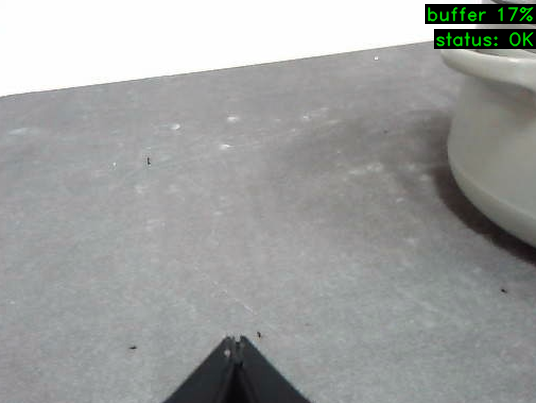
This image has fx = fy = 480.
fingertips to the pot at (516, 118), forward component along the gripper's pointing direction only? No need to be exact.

6 inches

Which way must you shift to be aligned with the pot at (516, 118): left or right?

right

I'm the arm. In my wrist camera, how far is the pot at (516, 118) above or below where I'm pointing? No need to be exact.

2 inches up

